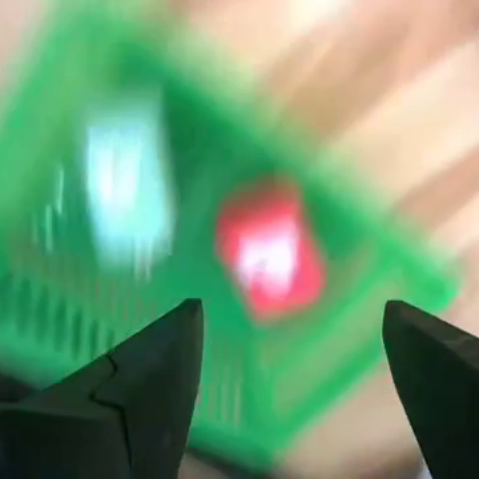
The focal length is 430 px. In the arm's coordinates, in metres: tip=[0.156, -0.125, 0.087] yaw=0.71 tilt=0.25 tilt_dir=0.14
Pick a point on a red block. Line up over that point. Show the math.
Red block: pixel (269, 253)
Where the gripper would land: (236, 194)
Gap right in the image ~ 0.015 m
Gap up in the image ~ -0.030 m
Image right, in the arm's axes = (cos(yaw), sin(yaw)) = (cos(0.71), sin(0.71)) = (0.758, 0.652)
Image up, in the arm's axes = (-sin(yaw), cos(yaw)) = (-0.652, 0.758)
Move = gap right * image right + gap up * image up = 0.015 * (0.758, 0.652) + (-0.030) * (-0.652, 0.758) = (0.031, -0.013) m
Goal = tip + move = (0.156, -0.125) + (0.031, -0.013) = (0.187, -0.138) m
Distance to move = sqrt(0.031**2 + (-0.013)**2) = 0.034 m
Lined up to begin with (within 0.02 m)? 0.034 >= 0.02, so no
